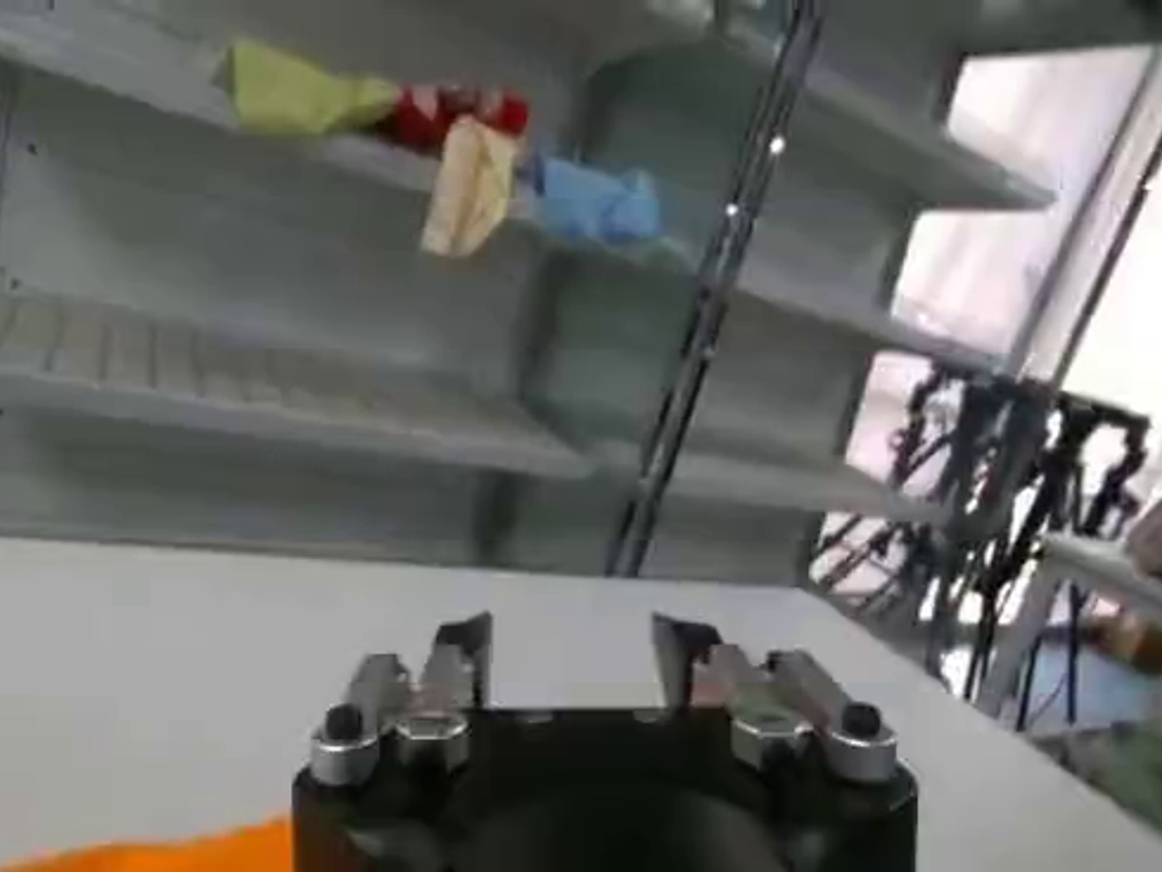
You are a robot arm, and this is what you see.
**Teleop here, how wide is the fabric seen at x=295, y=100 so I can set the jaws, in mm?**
84 mm

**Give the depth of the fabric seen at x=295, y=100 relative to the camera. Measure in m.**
0.883 m

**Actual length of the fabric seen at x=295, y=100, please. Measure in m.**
0.160 m

